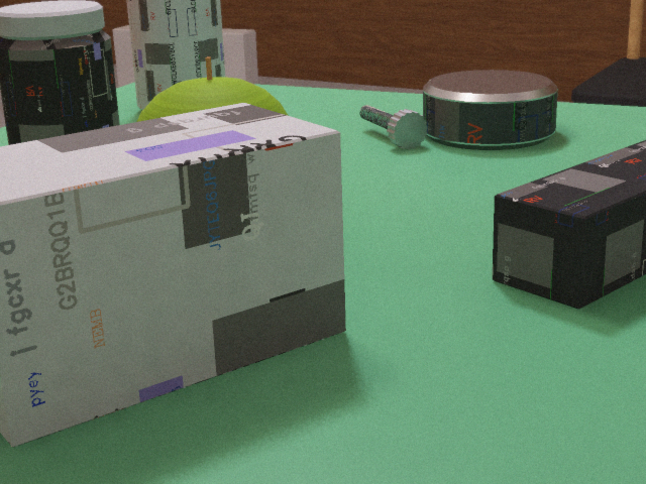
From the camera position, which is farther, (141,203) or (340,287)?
(340,287)

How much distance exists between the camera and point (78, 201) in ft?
0.978

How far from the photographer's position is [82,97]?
580 millimetres

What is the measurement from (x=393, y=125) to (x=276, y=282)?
280mm

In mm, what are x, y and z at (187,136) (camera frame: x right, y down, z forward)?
(-48, -37, 349)

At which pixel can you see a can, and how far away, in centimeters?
(490,109), 59.8 centimeters

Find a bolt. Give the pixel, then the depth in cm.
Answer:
[399,125], 61.0 cm

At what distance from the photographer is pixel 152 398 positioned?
0.334 meters

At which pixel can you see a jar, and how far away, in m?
(56, 70), 0.569 m

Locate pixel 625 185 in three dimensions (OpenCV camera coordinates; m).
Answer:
(0.125, -0.024, 0.411)

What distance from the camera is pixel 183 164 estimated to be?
317 millimetres

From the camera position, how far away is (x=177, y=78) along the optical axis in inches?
27.70

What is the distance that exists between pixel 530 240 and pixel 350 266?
0.083m

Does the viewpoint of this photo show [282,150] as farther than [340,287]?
No

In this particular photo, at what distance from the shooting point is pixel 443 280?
42.1 cm

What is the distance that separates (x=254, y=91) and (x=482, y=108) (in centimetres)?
18.9

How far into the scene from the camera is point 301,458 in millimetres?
297

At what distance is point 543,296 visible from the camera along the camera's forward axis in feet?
1.315

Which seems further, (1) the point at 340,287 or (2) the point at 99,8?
(2) the point at 99,8

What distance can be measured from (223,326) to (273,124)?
0.249ft
